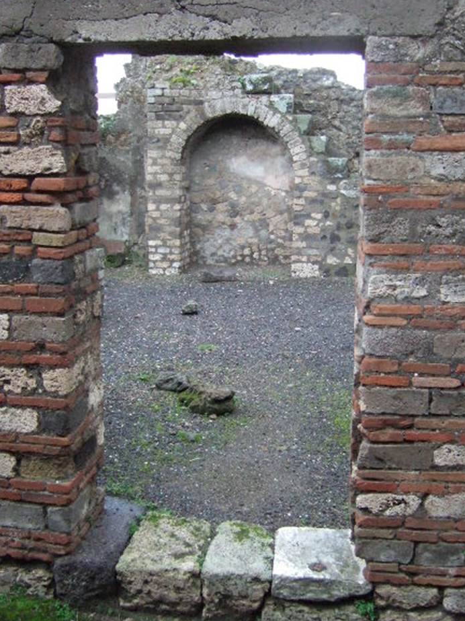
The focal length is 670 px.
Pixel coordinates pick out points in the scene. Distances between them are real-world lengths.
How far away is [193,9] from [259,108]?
27.3 feet

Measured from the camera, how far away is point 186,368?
737 cm

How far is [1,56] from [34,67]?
0.17 meters

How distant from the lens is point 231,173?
12122mm

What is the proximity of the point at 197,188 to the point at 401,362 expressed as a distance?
9585 millimetres

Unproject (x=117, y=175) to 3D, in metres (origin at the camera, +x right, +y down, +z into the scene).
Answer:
(-2.22, -2.60, 12.93)

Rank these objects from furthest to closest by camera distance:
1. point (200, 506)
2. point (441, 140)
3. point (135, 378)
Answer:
point (135, 378) → point (200, 506) → point (441, 140)

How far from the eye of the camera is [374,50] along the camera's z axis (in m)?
2.90

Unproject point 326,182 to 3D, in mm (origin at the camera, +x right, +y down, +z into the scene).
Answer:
(1577, -2148, 11214)

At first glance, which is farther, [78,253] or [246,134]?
[246,134]

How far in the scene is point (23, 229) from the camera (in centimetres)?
331

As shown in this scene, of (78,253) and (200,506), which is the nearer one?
(78,253)

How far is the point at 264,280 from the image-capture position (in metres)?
11.3

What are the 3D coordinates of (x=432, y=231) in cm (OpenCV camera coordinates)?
(90, -36, 300)

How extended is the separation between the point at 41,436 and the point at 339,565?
65.5 inches

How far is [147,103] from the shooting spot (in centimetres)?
1138

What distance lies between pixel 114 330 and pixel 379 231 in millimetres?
6126

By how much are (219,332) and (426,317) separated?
18.6ft

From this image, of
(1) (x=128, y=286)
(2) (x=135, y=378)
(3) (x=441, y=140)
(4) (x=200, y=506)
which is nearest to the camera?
(3) (x=441, y=140)

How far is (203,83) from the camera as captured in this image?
11133mm

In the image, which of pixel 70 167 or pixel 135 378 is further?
pixel 135 378

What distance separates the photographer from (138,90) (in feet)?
41.9

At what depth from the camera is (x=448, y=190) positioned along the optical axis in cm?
296
